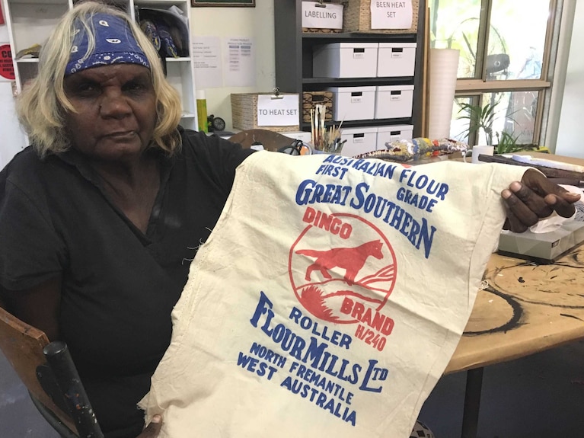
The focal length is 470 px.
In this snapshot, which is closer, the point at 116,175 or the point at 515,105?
the point at 116,175

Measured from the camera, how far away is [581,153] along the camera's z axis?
158 inches

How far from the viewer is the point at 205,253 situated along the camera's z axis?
89 cm

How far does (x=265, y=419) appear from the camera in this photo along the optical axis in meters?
0.80

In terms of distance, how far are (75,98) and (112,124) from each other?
0.08 metres

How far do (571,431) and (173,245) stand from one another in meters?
1.59

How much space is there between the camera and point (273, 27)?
3110 mm

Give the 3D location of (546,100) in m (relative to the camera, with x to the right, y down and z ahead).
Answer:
(2.24, -1.04, 4.18)

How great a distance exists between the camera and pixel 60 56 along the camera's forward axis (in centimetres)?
89

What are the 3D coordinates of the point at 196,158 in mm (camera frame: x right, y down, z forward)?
(-226, -143, 1116)

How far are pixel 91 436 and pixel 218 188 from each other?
573mm

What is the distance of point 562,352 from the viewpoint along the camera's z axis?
2160 mm

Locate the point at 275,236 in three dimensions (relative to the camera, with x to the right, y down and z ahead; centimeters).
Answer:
(-3, 3, 88)

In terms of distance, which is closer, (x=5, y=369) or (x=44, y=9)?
(x=5, y=369)

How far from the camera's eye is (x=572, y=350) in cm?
217

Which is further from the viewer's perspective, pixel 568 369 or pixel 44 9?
pixel 44 9

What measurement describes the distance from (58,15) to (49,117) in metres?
2.16

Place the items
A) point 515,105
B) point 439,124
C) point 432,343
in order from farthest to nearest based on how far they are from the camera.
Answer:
point 515,105 > point 439,124 > point 432,343

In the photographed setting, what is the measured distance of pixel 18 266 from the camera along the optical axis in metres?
0.81

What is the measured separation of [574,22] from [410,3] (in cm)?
193

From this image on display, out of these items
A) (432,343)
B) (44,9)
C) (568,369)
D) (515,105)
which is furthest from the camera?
(515,105)

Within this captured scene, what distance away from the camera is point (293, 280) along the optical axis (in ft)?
2.81

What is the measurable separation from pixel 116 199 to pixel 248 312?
0.38m
